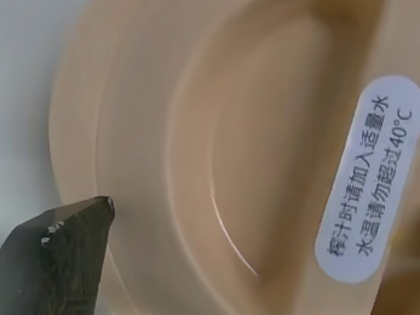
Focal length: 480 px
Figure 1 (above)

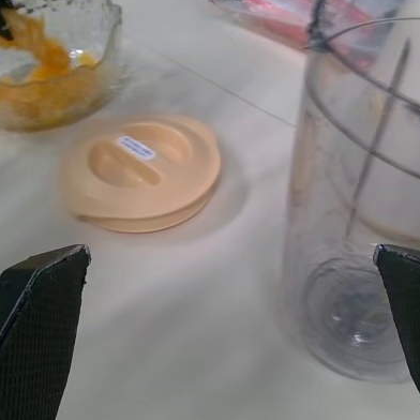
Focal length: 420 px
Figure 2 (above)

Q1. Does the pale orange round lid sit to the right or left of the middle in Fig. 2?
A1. left

